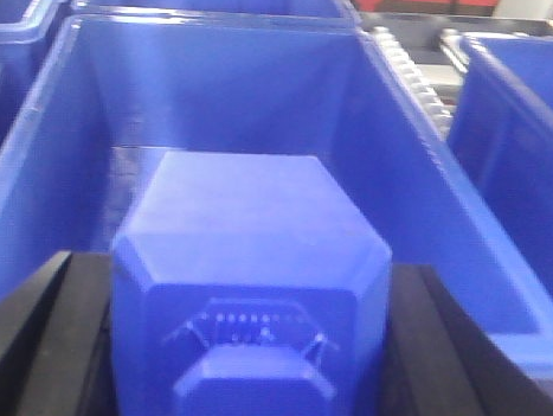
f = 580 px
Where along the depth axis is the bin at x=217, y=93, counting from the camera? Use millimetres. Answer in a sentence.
In this image, the depth of the bin at x=217, y=93 is roughly 694 millimetres.

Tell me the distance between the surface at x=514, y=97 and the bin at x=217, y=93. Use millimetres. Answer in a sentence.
A straight line from the surface at x=514, y=97 to the bin at x=217, y=93 would be 320 millimetres long.

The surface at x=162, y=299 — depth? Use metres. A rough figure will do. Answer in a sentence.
The surface at x=162, y=299 has a depth from the camera of 0.08 metres.

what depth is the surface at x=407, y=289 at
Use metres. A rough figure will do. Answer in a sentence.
From where the picture was taken, the surface at x=407, y=289 is about 0.10 metres away.

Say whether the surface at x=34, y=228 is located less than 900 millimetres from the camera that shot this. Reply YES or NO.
YES

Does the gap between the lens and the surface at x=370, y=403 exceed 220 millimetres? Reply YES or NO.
NO

